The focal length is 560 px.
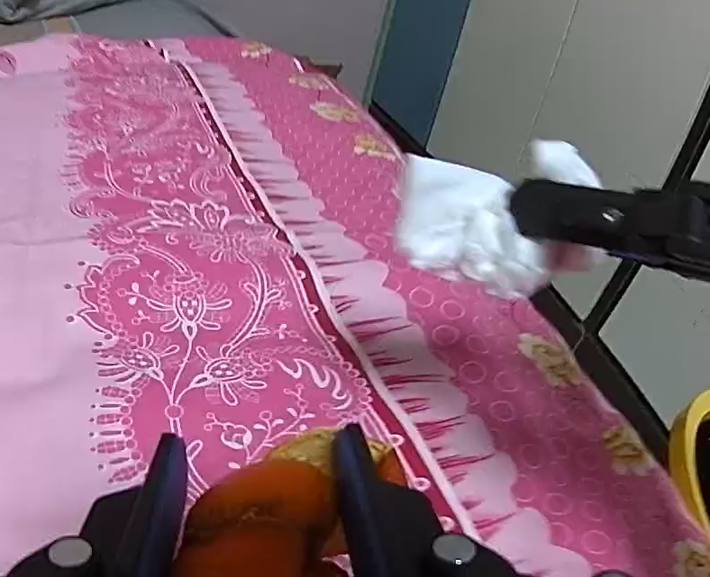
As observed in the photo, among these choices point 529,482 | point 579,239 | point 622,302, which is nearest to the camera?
point 579,239

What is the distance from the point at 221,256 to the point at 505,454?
0.634ft

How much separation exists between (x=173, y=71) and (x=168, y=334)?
0.38 metres

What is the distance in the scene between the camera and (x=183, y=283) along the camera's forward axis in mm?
293

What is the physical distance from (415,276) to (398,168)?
172 mm

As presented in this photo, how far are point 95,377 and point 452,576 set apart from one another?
0.21m

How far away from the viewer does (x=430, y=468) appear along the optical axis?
0.791ft

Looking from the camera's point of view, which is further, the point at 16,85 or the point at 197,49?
the point at 197,49

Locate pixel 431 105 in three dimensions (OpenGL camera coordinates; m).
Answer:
(0.233, 0.526, -1.538)

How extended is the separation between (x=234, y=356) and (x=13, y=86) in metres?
0.41

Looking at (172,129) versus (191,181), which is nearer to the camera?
(191,181)

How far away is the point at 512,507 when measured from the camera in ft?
0.78

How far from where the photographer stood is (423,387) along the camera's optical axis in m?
0.28

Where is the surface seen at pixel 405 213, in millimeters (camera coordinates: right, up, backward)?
(17, 25, -184)

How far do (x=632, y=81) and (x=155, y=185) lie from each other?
0.96 metres

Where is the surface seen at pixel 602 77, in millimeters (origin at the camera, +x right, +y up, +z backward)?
(520, 425, -996)

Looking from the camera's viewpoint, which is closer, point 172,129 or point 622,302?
point 172,129

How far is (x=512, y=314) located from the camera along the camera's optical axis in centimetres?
36.9

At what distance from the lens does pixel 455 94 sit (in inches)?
56.34

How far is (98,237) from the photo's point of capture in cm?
30.3

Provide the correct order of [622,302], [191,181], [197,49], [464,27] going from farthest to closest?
1. [464,27]
2. [622,302]
3. [197,49]
4. [191,181]

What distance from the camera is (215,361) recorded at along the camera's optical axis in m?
0.26

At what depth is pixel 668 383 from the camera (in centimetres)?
92.1
